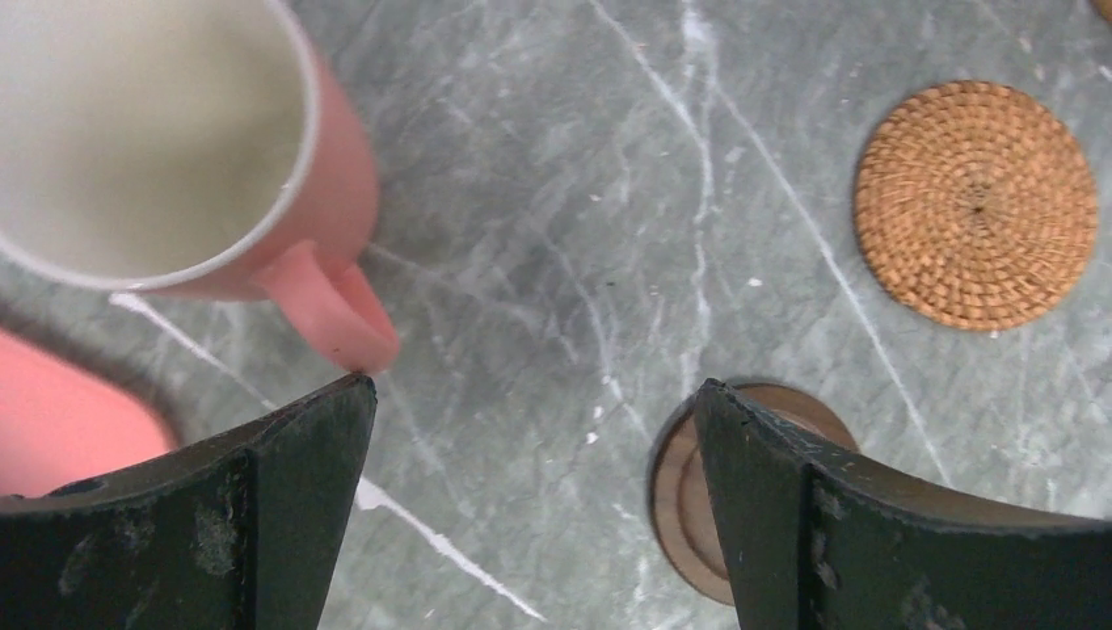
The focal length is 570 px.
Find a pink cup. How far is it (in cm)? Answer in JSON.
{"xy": [144, 143], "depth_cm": 17.0}
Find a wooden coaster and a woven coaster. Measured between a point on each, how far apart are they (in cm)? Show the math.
Wooden coaster: pixel (685, 530), depth ~ 22.3 cm
Woven coaster: pixel (974, 180), depth ~ 23.8 cm
Difference in the image plane ~ 19.1 cm
Depth difference = 23.8 - 22.3 = 1.5 cm
Total distance = sqrt(difference in the image plane**2 + depth difference**2) = sqrt(19.1**2 + 1.5**2) = 19.2 cm
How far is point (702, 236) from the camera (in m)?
0.235
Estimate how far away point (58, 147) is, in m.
0.143
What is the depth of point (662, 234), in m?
0.234
